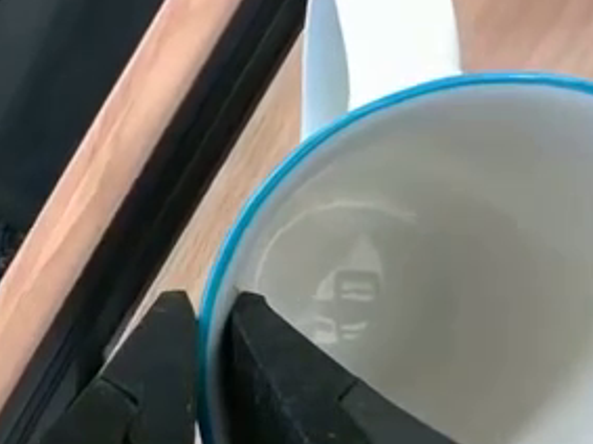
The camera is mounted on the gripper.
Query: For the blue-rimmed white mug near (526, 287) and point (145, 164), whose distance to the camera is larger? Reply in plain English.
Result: Probably point (145, 164).
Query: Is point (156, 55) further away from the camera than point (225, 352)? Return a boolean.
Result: true
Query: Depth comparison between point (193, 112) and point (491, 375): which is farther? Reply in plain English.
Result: Point (193, 112) is the farther one.
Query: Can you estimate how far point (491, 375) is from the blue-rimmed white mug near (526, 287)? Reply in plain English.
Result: It comes to 18 mm.
